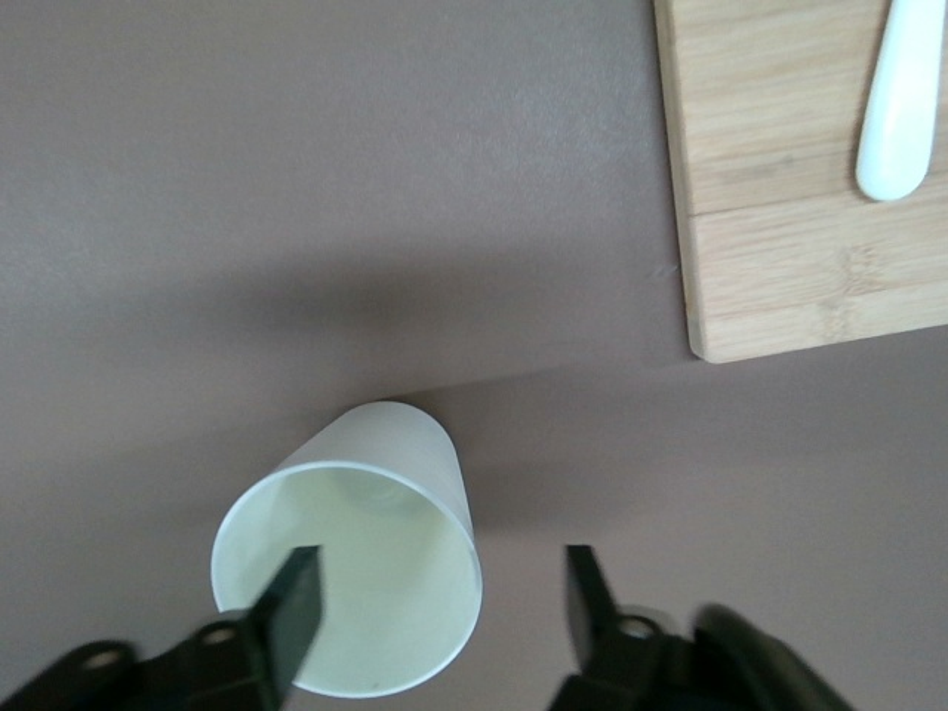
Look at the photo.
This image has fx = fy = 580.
Are the gripper fingertips closer than 19 cm to the cup at (371, 492)?
Yes.
